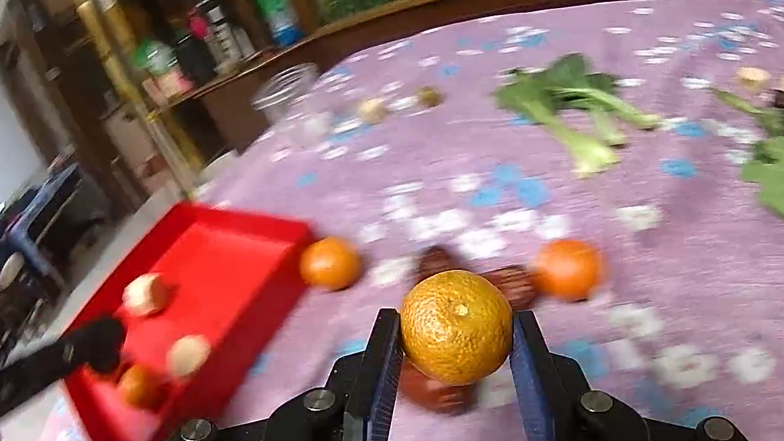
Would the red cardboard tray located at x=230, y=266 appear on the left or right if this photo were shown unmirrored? left
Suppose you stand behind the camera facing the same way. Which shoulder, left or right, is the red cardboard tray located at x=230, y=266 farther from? right
